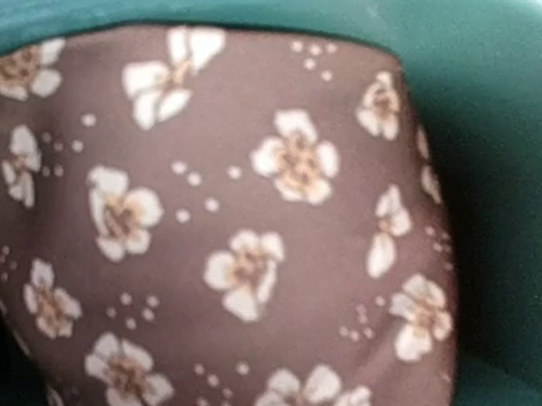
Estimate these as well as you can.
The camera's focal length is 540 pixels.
Relative to the camera, the surface at (x=67, y=325) sits at a depth of 67 millimetres.
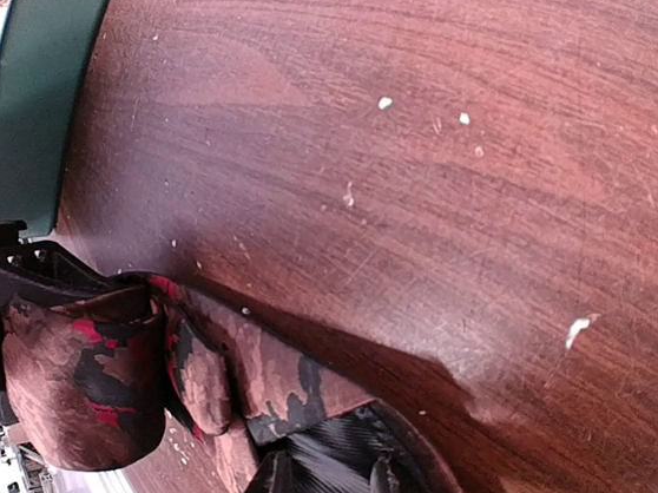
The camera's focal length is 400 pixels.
Relative to the camera, the surface at (x=382, y=339) sits at a depth of 94 millimetres.
